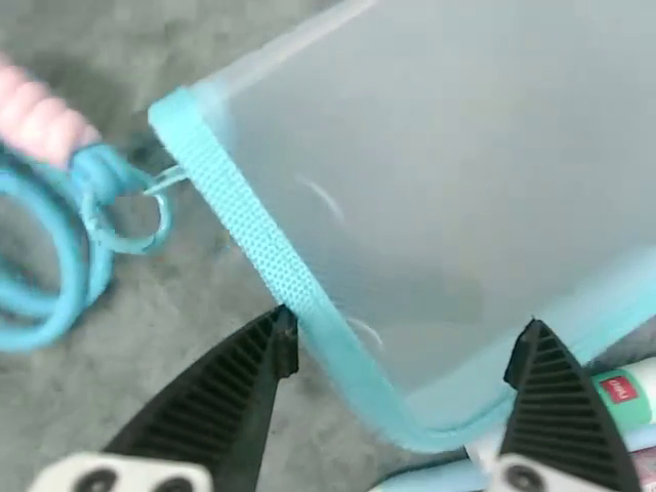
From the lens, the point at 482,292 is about 15.9 cm away.
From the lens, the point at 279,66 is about 13.5 cm away.
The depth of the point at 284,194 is 14.3 cm.
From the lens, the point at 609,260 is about 16.3 cm away.
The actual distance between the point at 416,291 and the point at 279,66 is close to 8.3 cm.
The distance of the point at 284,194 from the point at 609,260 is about 11.5 cm.
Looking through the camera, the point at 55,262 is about 13.8 cm away.
